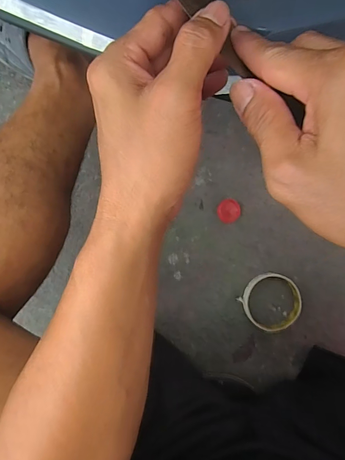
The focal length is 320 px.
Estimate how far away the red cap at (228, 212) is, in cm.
48.6
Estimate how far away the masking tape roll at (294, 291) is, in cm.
48.0
